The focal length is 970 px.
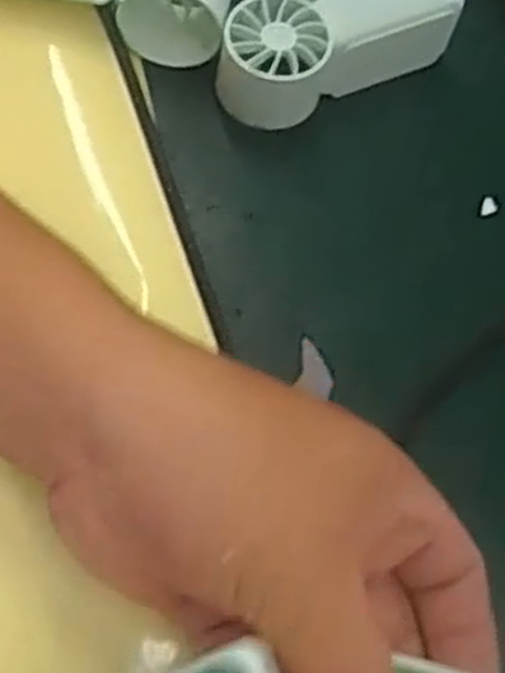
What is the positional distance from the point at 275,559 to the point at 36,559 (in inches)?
3.80

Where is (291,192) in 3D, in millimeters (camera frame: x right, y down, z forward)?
(14, -54, 362)

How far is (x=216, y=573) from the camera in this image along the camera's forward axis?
0.742ft

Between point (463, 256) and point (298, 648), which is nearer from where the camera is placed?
point (298, 648)

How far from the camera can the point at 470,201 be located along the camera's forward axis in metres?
0.367

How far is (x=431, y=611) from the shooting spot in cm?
28.1

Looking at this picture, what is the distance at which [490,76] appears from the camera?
393mm

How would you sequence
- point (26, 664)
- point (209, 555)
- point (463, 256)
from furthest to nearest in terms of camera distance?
point (463, 256), point (26, 664), point (209, 555)

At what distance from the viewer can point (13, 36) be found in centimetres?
35.3

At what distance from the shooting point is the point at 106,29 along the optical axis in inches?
13.69

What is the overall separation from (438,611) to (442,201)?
0.154 meters

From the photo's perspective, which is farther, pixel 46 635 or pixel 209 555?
pixel 46 635

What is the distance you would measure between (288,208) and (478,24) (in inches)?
4.71

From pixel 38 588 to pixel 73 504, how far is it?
51 mm

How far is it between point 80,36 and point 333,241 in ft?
0.391

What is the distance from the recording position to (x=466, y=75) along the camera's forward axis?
0.392 metres

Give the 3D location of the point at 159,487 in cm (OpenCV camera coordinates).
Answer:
(-2.2, 3.5, 22.7)

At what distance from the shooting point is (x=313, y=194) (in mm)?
362

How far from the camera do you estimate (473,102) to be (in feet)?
1.269

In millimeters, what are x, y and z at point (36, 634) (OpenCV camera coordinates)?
(-62, 85, 282)

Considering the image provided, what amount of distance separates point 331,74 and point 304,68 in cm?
1.7

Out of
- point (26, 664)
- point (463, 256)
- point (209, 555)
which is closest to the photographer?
point (209, 555)
